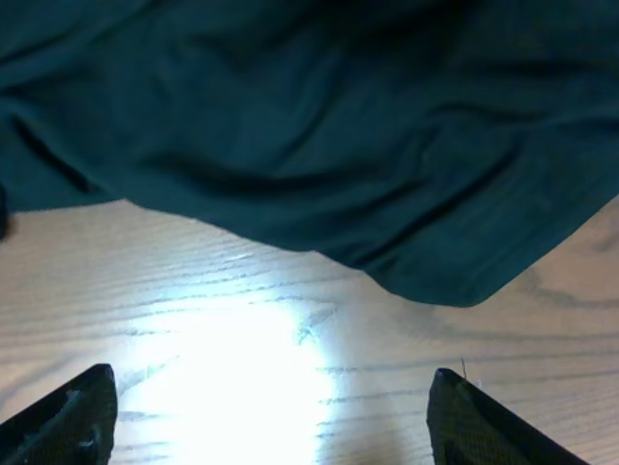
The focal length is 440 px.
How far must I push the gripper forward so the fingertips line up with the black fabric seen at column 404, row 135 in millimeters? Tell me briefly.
I'd say 213mm.
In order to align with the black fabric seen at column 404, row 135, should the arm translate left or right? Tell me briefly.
Hmm, right.
